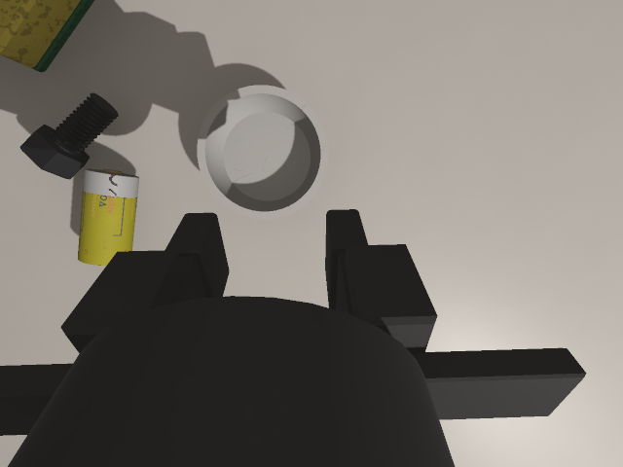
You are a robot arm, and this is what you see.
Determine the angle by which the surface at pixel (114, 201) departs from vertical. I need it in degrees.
53°.
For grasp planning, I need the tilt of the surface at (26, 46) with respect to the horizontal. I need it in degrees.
90°.
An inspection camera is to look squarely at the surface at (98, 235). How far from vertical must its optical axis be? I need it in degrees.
12°.
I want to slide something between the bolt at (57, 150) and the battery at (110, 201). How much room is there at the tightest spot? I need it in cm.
0.3 centimetres.
